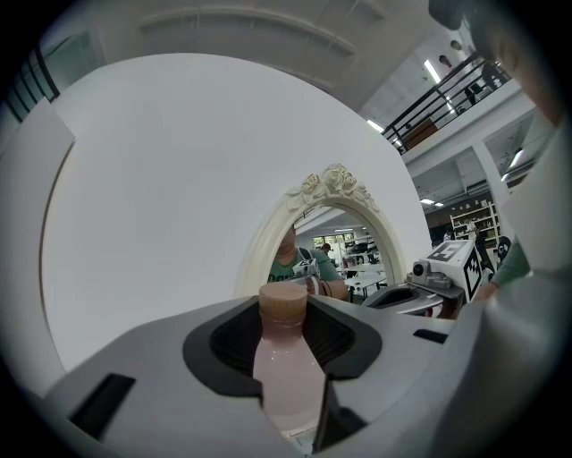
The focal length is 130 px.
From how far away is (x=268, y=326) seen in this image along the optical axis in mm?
94

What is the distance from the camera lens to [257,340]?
0.094 meters

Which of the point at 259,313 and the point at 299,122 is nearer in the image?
the point at 259,313

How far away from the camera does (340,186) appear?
307 millimetres

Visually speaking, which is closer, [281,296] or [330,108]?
[281,296]

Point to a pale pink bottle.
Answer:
[286, 380]

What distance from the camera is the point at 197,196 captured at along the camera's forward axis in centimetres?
23.0

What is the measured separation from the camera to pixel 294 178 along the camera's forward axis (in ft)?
0.990

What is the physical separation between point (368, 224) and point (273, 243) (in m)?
0.325

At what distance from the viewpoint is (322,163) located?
353 mm

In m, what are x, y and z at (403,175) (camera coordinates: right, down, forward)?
(0.749, -0.341, 0.664)

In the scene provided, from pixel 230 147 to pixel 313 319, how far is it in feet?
1.169

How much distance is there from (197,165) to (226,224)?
0.503 ft

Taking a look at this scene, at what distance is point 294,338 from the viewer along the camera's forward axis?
9.7cm

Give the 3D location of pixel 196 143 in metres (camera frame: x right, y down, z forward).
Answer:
(-0.213, -0.204, 0.254)

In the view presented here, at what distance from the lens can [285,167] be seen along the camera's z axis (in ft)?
0.996

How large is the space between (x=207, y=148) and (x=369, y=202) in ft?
1.450

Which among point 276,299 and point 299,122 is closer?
point 276,299
